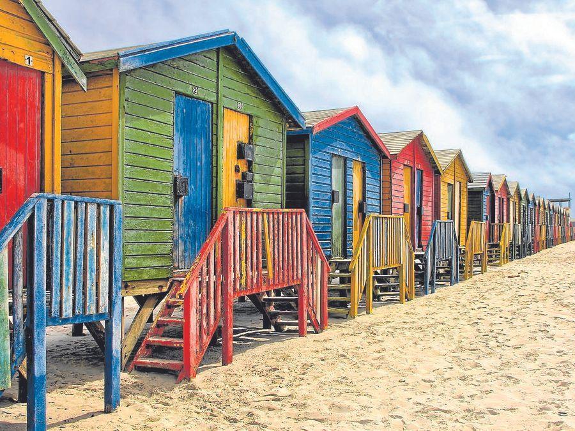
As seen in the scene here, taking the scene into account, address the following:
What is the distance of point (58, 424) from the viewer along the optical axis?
17.0 feet

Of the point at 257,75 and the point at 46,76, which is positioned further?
the point at 257,75

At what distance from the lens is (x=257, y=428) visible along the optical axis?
17.0 feet

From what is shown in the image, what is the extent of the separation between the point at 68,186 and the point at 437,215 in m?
15.3

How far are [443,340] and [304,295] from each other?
2196 mm

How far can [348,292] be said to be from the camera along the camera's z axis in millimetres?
12252

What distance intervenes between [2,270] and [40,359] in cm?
86

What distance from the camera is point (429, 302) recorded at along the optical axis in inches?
515

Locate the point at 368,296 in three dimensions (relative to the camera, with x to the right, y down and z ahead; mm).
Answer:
(1604, 1613, 11676)

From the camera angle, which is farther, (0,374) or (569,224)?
(569,224)

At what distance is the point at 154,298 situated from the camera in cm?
773

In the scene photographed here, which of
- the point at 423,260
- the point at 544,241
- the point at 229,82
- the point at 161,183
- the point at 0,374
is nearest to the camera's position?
the point at 0,374

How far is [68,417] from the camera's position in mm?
5412

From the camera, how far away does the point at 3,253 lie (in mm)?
4093

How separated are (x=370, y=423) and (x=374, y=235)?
6.76 metres

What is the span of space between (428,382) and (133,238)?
3.87 m

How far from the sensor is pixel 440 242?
15.8m

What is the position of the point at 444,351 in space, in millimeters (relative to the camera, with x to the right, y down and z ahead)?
(2141, 1852, 8022)

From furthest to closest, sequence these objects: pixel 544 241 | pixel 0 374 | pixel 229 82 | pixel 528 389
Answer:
pixel 544 241 > pixel 229 82 > pixel 528 389 > pixel 0 374

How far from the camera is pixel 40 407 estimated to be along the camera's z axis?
15.0ft

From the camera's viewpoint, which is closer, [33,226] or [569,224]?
[33,226]

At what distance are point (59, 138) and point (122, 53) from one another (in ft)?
4.18

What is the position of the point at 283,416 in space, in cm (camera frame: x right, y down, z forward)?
(-4, 188, 548)
